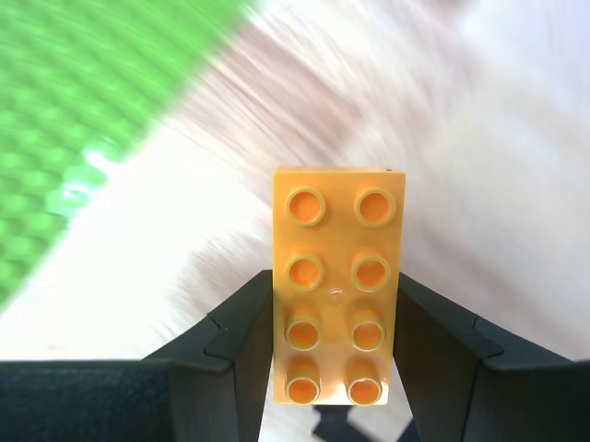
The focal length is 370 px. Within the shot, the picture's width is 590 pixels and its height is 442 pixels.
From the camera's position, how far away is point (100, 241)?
0.665 feet

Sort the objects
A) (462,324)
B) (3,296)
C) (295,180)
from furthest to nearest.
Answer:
(3,296)
(295,180)
(462,324)

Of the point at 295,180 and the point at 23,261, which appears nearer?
the point at 295,180

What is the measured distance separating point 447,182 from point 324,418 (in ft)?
0.516

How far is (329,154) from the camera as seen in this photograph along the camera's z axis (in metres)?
0.215

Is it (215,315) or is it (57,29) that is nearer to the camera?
(215,315)

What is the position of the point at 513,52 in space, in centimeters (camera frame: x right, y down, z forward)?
(13.3, -10.6, 22.6)

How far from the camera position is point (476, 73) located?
0.735ft

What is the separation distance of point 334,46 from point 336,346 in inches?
7.19

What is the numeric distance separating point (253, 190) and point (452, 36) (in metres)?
0.155

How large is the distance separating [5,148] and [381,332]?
0.221 meters

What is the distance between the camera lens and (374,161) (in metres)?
0.217

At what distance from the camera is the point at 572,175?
227 millimetres

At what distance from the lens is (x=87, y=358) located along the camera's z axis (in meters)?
0.200

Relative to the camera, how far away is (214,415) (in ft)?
0.163

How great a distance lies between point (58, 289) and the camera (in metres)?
0.200

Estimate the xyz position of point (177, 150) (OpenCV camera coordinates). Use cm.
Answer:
(-7.1, -4.0, 20.8)

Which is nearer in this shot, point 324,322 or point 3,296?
point 324,322

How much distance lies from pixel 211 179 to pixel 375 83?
0.113 metres

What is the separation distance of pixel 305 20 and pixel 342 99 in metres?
0.053

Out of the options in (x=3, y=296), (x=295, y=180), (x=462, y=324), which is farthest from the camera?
(x=3, y=296)

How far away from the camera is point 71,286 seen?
0.201 metres

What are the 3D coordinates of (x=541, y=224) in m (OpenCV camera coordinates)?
(0.149, 0.002, 0.224)
